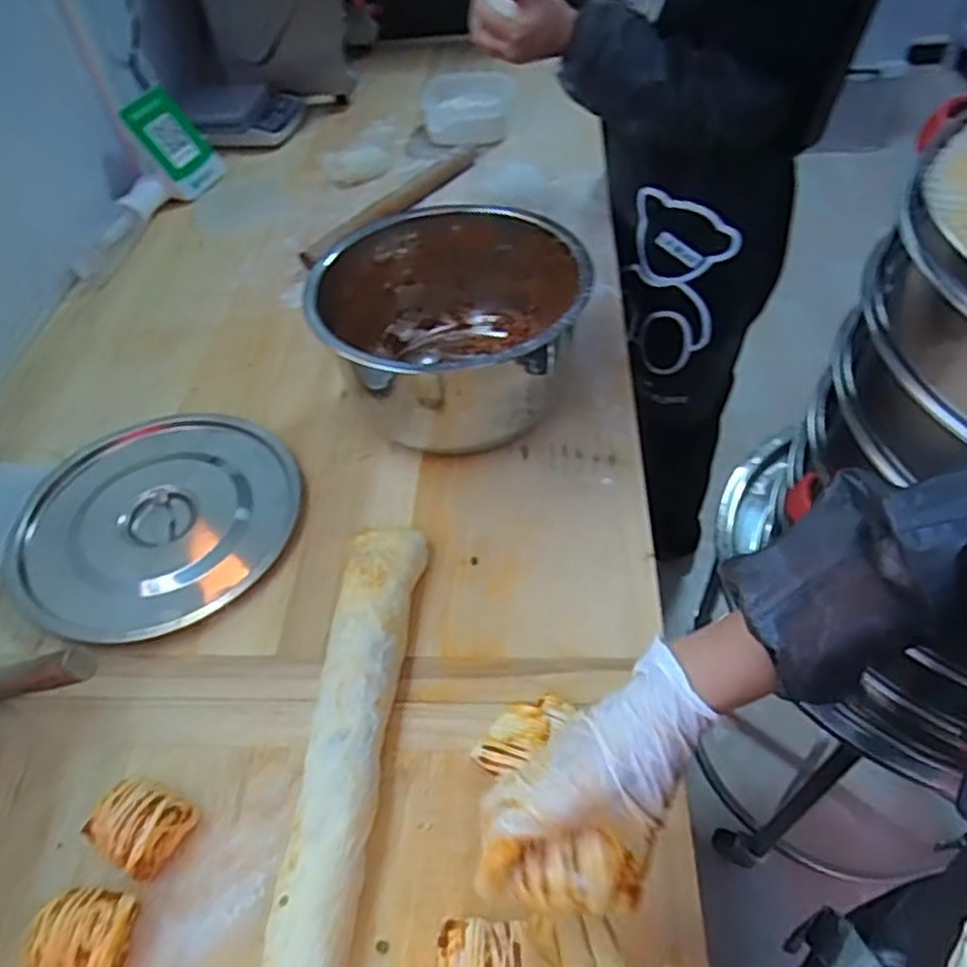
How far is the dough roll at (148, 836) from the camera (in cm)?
53.9
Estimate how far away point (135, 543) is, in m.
0.734
